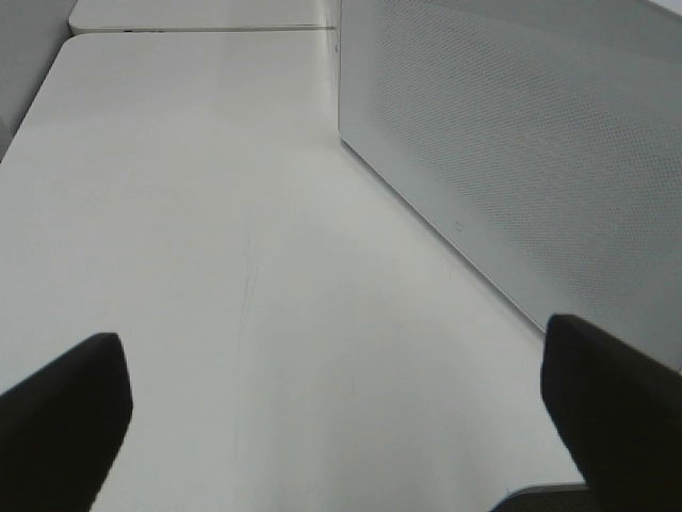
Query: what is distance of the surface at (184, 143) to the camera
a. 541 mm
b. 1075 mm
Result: a. 541 mm
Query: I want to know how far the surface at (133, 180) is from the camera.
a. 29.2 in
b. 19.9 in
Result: b. 19.9 in
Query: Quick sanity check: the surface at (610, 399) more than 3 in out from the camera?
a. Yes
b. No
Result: a. Yes
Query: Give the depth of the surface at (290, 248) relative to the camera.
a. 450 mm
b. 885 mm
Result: a. 450 mm
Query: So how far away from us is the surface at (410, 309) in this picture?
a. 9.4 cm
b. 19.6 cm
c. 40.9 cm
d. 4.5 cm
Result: c. 40.9 cm
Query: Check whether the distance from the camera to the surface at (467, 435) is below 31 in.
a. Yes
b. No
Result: a. Yes
